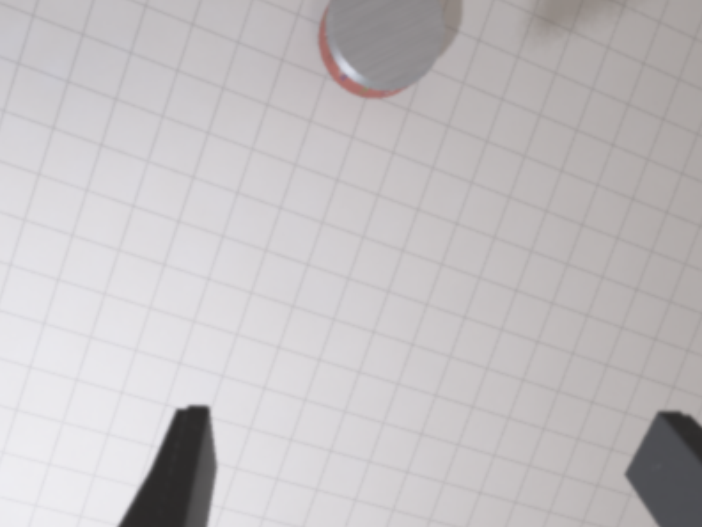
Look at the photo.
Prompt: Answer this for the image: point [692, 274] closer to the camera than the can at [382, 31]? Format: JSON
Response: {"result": false}

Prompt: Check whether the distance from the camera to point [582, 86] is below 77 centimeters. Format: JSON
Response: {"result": true}

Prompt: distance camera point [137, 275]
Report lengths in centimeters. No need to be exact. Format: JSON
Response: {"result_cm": 33}

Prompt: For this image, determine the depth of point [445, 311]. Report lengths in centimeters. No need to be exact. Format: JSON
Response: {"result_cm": 40}

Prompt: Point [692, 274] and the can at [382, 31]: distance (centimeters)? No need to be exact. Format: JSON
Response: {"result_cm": 34}

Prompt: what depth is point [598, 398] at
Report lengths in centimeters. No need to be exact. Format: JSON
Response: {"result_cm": 45}

